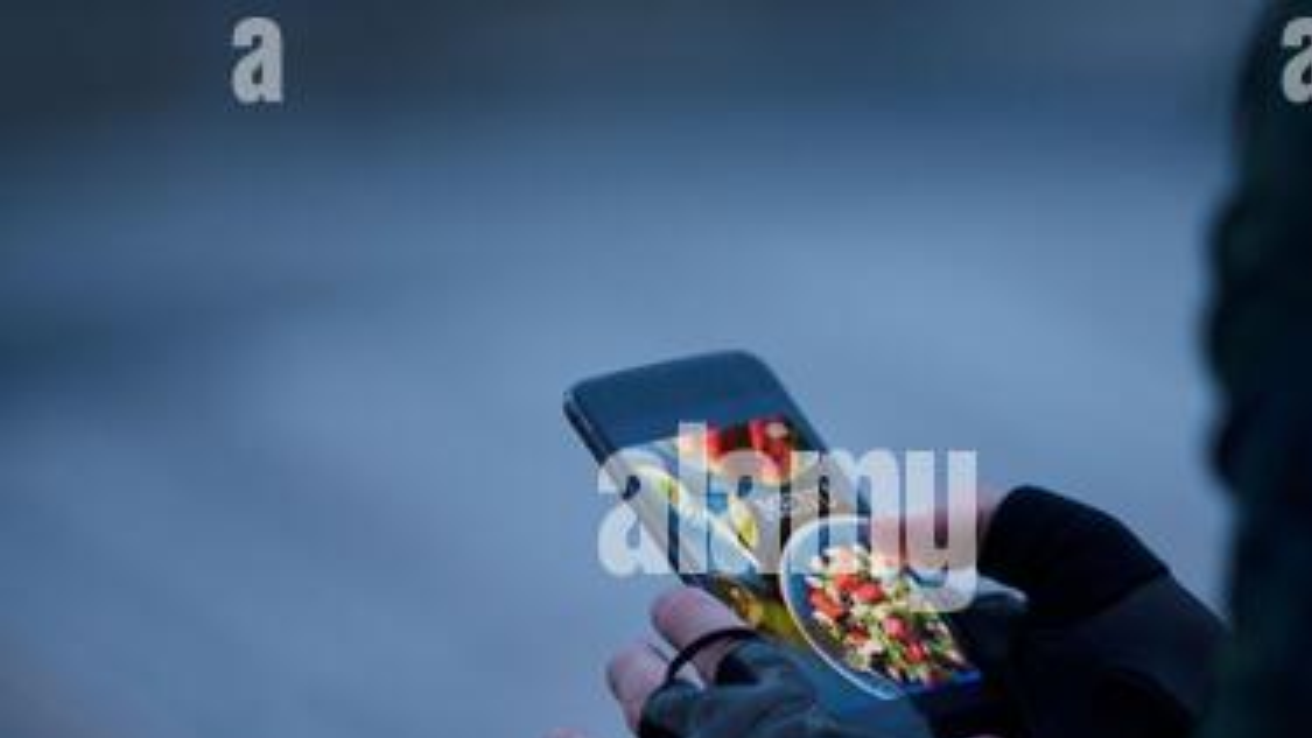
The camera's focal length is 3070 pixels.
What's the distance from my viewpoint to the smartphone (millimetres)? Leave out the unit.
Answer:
761
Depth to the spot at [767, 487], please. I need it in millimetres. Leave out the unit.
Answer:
772
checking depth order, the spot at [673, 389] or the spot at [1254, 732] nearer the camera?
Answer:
spot at [1254, 732]
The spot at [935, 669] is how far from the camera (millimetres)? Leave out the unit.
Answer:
743
